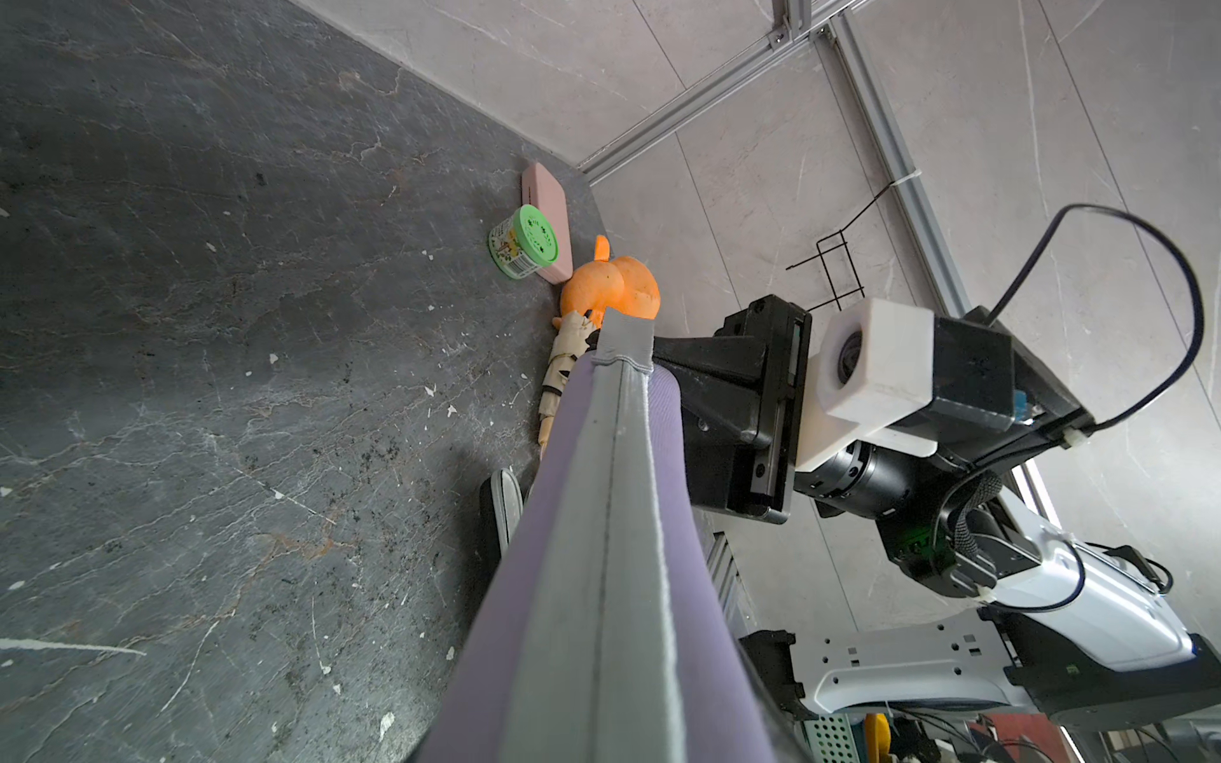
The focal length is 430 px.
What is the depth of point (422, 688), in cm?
27.7
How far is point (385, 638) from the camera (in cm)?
26.9
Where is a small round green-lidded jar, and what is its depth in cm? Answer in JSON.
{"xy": [523, 247], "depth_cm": 47.0}
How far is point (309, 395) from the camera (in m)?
0.28
